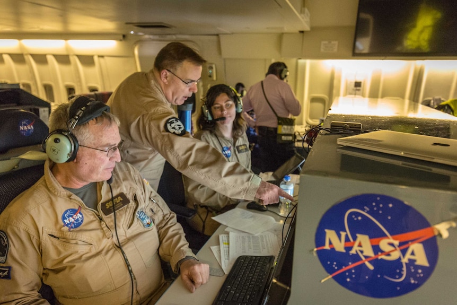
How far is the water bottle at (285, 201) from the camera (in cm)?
178.4
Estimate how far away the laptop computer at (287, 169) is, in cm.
205.1
